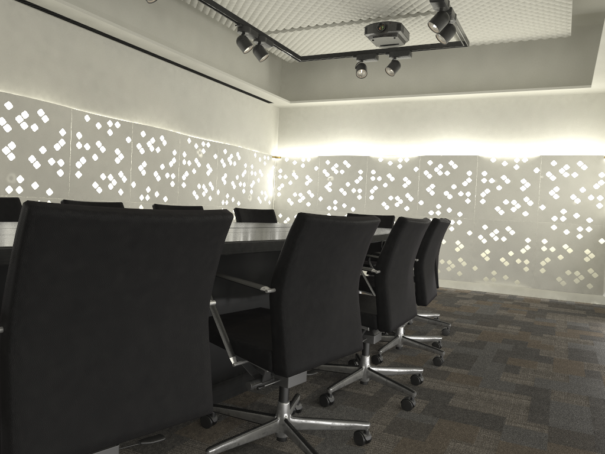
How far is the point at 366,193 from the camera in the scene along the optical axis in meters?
5.91

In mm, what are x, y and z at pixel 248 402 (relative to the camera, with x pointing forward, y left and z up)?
(2048, 211, -687)

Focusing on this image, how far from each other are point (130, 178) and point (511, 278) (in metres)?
3.75

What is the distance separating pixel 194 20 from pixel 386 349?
3771mm

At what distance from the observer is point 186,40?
4930 mm

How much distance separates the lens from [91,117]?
13.0 ft

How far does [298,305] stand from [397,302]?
75 cm

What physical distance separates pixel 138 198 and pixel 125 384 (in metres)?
3.64

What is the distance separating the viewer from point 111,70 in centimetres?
415

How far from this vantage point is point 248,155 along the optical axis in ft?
19.3

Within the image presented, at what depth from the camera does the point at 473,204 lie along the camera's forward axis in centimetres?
540

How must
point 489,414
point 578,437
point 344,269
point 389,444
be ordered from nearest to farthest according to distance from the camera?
point 344,269 < point 389,444 < point 578,437 < point 489,414

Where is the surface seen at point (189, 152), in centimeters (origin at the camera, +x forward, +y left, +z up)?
(498, 107, 70)

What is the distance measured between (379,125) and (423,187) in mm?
927

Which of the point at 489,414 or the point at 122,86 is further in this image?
the point at 122,86

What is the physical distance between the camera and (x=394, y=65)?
4179 millimetres

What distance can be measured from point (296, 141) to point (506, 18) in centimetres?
277

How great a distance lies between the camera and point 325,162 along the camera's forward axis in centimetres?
613

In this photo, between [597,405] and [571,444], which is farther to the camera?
[597,405]

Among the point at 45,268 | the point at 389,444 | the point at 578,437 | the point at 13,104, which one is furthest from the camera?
the point at 13,104

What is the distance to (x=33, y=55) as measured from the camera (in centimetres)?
354

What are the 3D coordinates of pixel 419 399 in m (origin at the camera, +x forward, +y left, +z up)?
(2.18, -0.49, -0.72)

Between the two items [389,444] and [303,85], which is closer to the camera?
[389,444]
